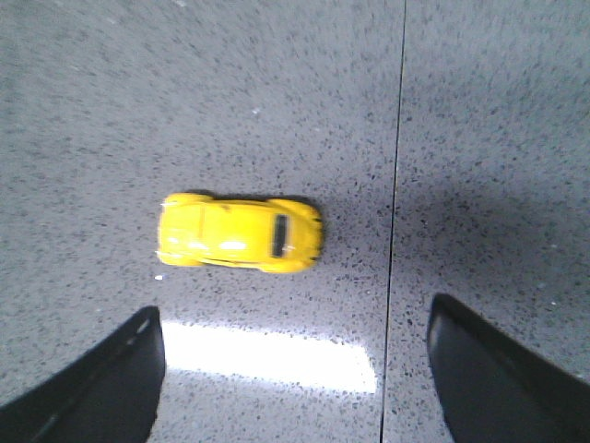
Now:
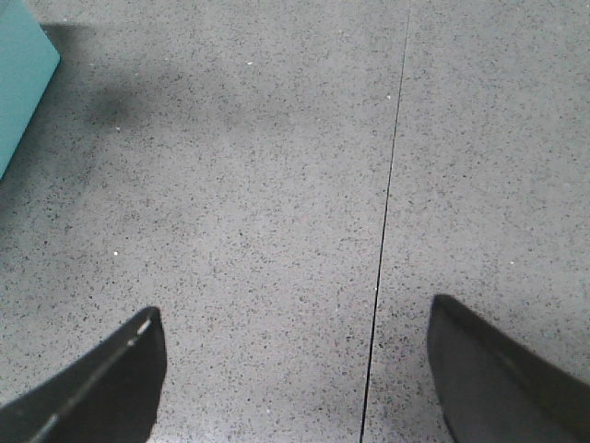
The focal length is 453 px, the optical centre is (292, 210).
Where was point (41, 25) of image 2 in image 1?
out of view
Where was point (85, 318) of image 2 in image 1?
hidden
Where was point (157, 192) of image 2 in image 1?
[91, 221]
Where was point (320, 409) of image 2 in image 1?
out of view
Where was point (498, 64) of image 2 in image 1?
out of view
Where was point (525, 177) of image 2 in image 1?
[575, 180]
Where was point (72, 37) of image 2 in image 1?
out of view
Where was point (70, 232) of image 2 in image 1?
out of view
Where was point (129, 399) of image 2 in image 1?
on the gripper
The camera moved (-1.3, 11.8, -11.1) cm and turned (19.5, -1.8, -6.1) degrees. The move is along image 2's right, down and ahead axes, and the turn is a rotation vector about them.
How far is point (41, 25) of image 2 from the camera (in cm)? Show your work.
Same point in image 1: out of view, so can't triangulate
Depth ≈ 55.3 cm
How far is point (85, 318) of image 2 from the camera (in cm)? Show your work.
Same point in image 1: hidden, so can't triangulate
Depth ≈ 37.7 cm
